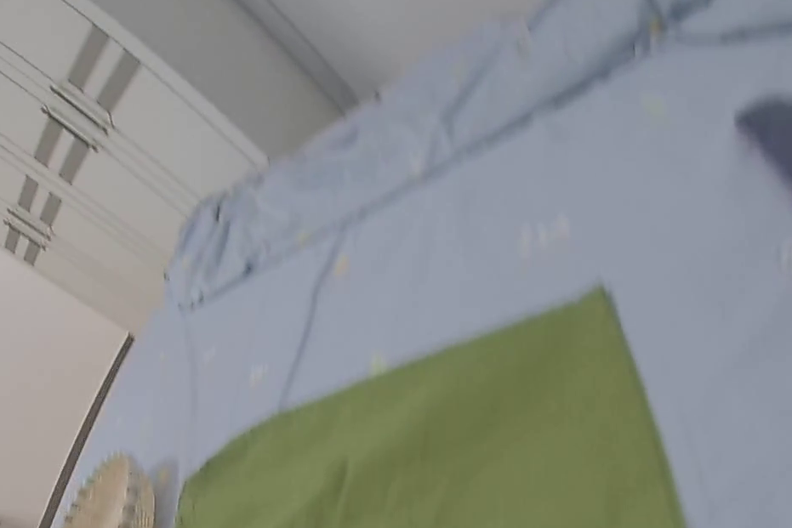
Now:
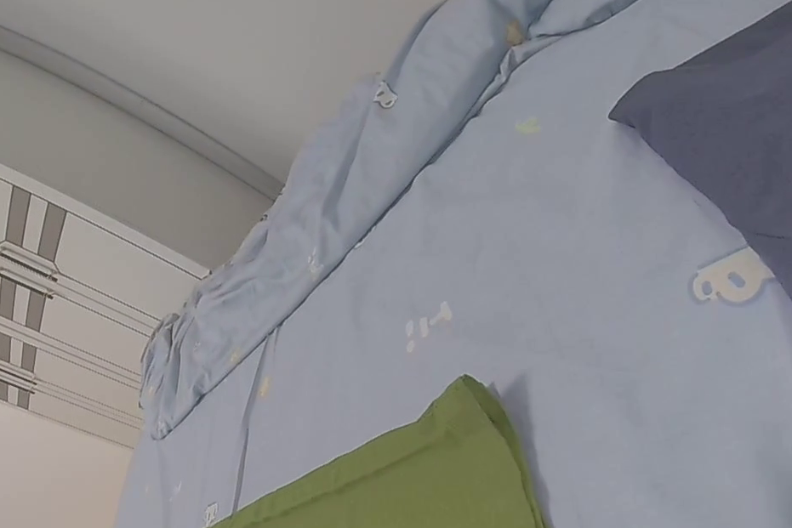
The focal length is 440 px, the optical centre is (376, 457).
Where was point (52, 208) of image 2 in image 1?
[127, 57]
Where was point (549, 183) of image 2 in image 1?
[672, 153]
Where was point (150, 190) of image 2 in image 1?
[227, 65]
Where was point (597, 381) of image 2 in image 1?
[699, 303]
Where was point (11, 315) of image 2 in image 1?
[46, 161]
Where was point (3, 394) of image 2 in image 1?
[12, 244]
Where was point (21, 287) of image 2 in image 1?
[67, 133]
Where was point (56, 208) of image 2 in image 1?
[131, 58]
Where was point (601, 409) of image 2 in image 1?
[701, 322]
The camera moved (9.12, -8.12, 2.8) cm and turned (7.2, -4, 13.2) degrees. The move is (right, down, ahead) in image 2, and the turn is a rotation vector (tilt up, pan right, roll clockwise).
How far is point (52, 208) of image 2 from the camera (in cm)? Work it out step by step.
Same point in image 1: (127, 57)
Lens distortion: too large to triangulate
Estimated depth ≈ 97.0 cm
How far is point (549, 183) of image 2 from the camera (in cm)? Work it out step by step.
Same point in image 1: (672, 153)
Lens distortion: too large to triangulate
Estimated depth ≈ 29.3 cm
